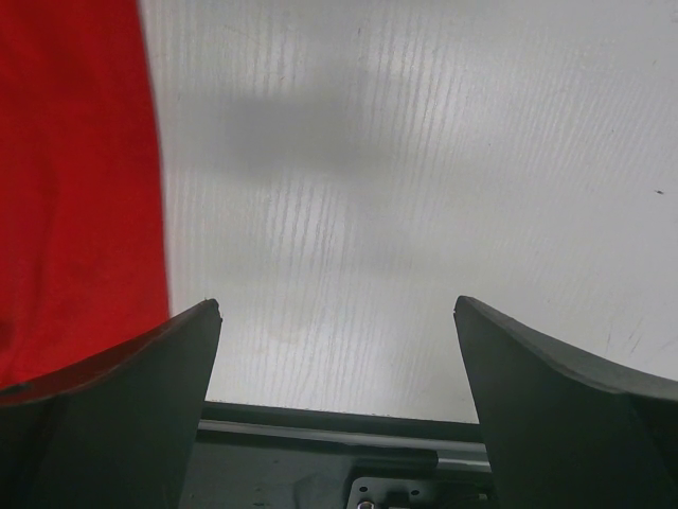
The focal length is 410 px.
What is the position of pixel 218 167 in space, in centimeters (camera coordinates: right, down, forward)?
(-6.1, -4.6, 21.0)

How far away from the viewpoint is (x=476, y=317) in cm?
12.8

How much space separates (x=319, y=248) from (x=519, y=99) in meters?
0.126

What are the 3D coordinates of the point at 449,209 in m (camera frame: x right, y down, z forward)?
(0.059, -0.026, 0.223)

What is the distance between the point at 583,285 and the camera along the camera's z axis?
0.810 feet

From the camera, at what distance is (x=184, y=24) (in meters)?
0.182

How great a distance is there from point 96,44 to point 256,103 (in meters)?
0.073

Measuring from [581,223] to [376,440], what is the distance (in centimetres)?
20.1

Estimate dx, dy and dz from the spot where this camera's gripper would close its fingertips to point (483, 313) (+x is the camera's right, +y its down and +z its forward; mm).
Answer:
(44, -1, -27)

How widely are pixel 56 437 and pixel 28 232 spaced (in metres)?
0.198

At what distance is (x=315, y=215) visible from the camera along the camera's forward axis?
0.732ft

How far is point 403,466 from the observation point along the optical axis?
313 millimetres

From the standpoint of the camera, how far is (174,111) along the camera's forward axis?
0.650 feet

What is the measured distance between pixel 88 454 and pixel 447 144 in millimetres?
191

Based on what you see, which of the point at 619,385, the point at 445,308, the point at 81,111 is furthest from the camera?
the point at 445,308

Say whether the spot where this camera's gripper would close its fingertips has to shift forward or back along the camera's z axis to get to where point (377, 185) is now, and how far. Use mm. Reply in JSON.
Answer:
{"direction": "forward", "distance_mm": 67}

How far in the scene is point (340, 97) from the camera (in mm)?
197

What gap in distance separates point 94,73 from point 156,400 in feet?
0.530

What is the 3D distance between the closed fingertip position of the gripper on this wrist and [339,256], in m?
0.087

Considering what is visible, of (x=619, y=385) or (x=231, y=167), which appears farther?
(x=231, y=167)

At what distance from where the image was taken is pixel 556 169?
0.215 metres

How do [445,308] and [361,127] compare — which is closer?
[361,127]

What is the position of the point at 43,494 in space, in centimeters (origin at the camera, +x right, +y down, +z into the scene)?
(-4.7, 3.8, 6.6)

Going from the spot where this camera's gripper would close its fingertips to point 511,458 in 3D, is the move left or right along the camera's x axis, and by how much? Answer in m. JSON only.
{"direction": "right", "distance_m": 0.045}

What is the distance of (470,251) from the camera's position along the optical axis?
0.235 metres

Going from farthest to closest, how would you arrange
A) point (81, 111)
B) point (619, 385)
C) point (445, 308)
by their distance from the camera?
point (445, 308)
point (81, 111)
point (619, 385)

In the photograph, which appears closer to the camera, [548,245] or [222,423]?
[548,245]
